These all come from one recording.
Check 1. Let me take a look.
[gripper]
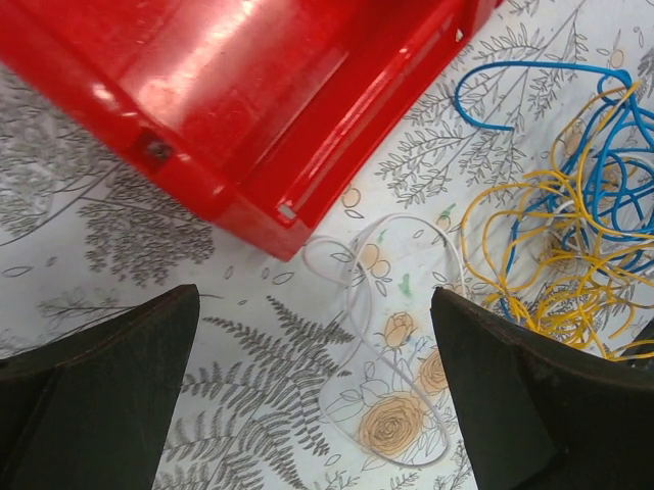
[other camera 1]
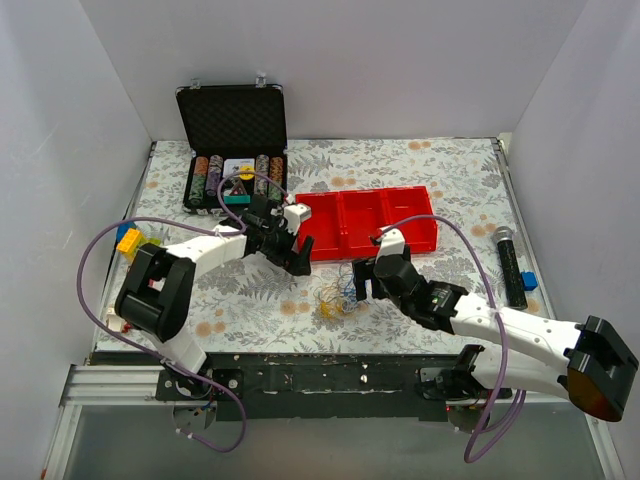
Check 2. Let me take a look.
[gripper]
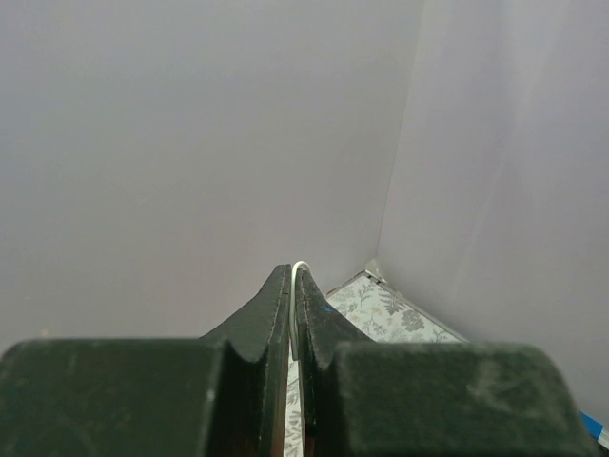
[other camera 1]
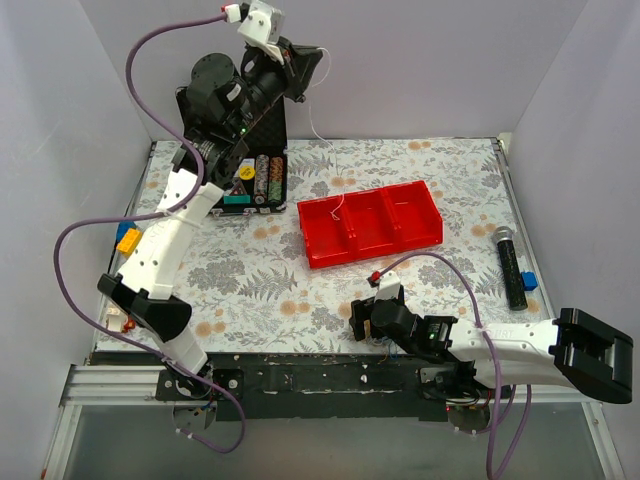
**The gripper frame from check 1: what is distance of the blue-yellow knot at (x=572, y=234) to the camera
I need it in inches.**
8.4 inches

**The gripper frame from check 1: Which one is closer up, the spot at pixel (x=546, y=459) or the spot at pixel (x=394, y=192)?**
The spot at pixel (x=546, y=459)

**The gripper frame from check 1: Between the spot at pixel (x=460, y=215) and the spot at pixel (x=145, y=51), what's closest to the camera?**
The spot at pixel (x=145, y=51)

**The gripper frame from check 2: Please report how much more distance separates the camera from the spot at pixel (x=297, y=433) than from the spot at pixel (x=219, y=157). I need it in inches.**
4.1 inches

